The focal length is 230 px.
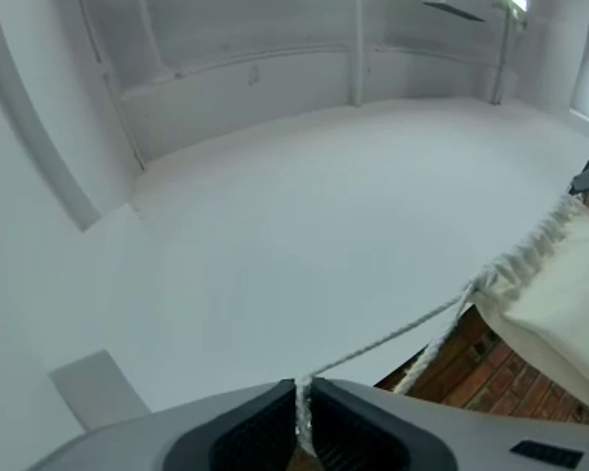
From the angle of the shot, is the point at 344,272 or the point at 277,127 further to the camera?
the point at 277,127

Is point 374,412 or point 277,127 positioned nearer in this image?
point 374,412

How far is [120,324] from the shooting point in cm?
35.0

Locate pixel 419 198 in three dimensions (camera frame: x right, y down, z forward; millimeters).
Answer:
(474, -151, 816)

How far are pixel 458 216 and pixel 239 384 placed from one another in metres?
0.86

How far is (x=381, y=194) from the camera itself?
846 mm

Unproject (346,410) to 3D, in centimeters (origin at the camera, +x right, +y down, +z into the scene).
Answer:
(2.0, 6.6, 7.1)

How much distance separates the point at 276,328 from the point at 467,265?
567 millimetres

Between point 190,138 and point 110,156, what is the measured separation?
0.65 metres

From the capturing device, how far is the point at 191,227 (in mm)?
814

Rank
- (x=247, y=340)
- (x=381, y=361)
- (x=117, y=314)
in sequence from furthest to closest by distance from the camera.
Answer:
(x=247, y=340), (x=381, y=361), (x=117, y=314)

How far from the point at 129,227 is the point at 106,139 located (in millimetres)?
642

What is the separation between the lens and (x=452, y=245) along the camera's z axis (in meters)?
0.63

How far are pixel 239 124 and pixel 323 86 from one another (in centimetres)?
71.6

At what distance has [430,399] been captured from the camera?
1.481 ft

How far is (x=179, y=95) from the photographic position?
4.206 feet

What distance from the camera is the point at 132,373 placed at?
30.3 cm

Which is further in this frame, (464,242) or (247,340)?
(464,242)

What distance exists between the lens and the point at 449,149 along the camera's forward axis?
114.0cm

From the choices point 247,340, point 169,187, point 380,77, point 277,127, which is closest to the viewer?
point 247,340

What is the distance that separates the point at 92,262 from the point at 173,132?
1227 millimetres

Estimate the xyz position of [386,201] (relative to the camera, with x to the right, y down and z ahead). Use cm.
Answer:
(33.4, -13.1, 81.5)

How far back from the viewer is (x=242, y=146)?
1332mm
